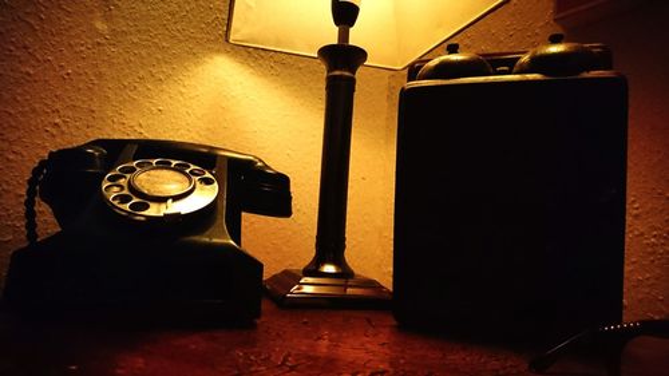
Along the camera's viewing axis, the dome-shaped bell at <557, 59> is 494 mm out.
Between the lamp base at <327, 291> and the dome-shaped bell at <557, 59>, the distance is 265 mm.
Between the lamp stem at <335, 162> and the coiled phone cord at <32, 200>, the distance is 262 mm.
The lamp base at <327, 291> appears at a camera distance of 610 mm.
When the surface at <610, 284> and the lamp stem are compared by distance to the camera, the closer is the surface at <610, 284>.
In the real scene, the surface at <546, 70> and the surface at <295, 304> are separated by 273 mm, point to point.
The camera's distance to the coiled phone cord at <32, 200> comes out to 596 mm.
